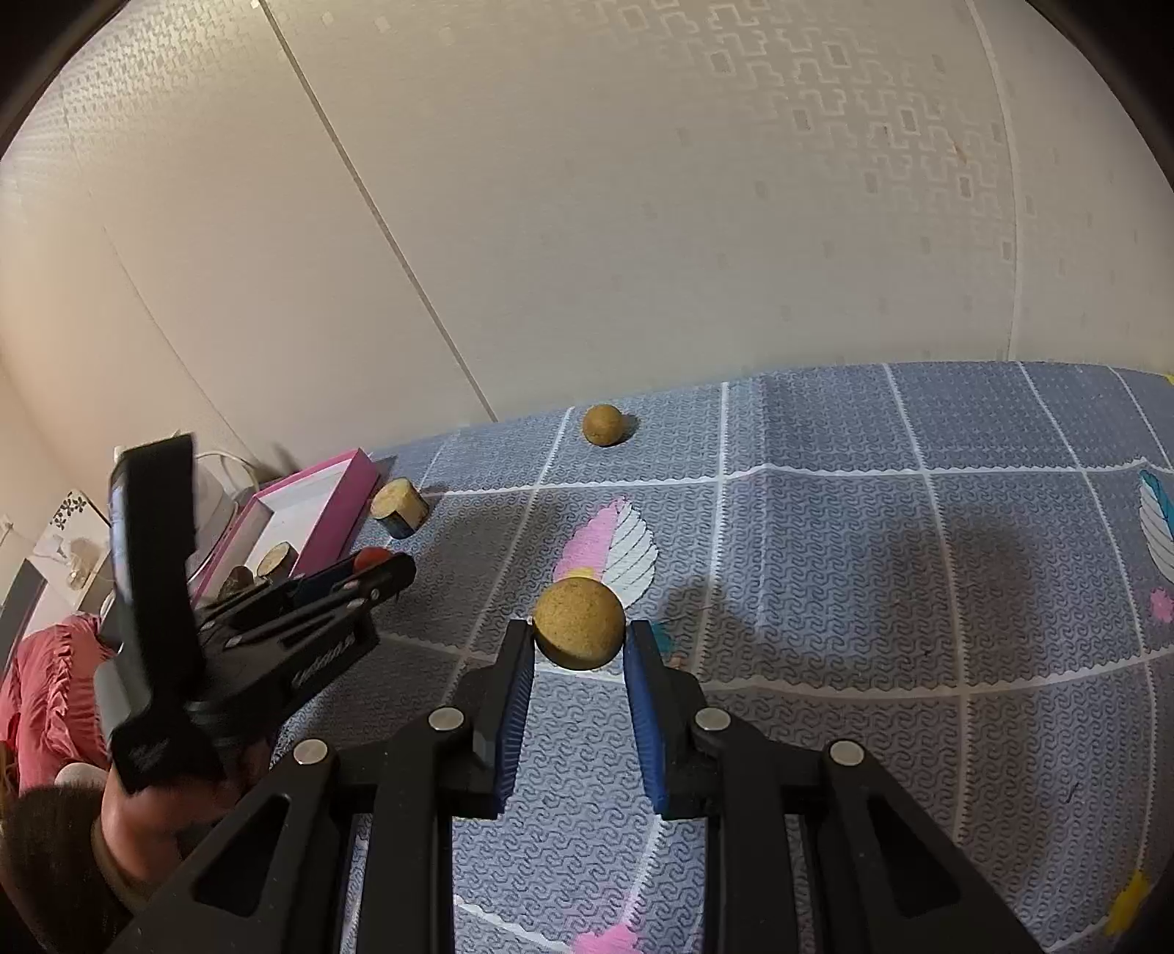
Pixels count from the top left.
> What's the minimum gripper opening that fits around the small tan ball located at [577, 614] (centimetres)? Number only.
2.4
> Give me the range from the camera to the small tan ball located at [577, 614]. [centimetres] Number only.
11.6
